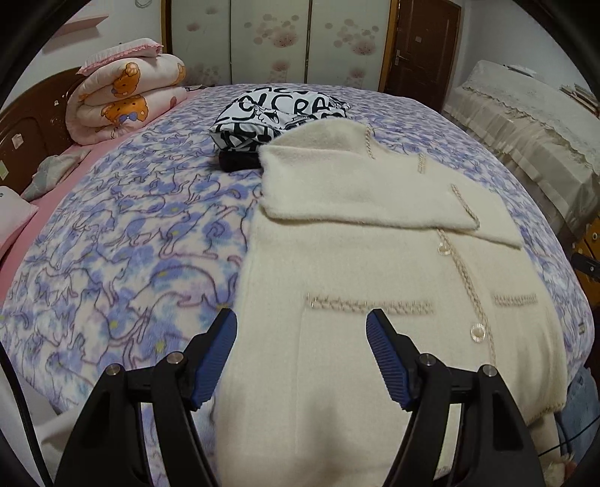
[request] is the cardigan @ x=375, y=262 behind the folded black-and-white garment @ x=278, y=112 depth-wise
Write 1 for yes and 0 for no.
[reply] 0
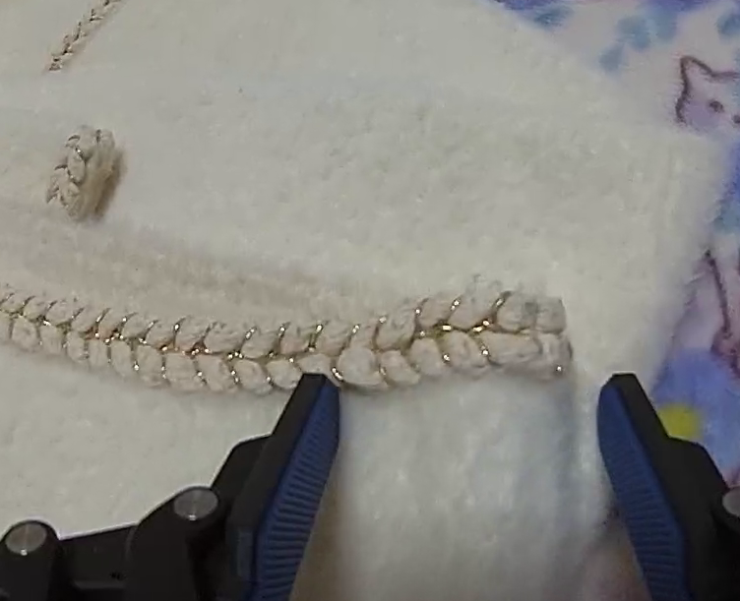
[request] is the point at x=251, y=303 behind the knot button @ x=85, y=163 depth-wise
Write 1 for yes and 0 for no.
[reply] 0
